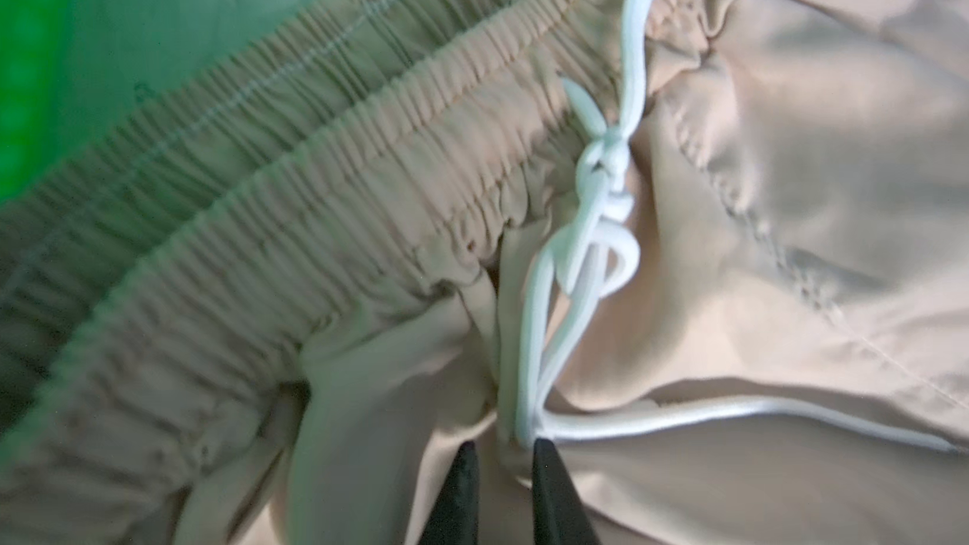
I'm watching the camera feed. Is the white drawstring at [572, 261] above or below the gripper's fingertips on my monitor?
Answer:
above
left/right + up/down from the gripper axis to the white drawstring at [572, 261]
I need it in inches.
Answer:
right: 0.7 inches and up: 1.5 inches
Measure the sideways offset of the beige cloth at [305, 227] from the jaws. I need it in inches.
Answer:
left: 1.6 inches
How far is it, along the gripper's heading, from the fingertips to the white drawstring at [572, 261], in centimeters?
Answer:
about 1.8 centimeters
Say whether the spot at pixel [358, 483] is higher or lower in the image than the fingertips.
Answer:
lower
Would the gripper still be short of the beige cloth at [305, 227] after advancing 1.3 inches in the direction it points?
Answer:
no
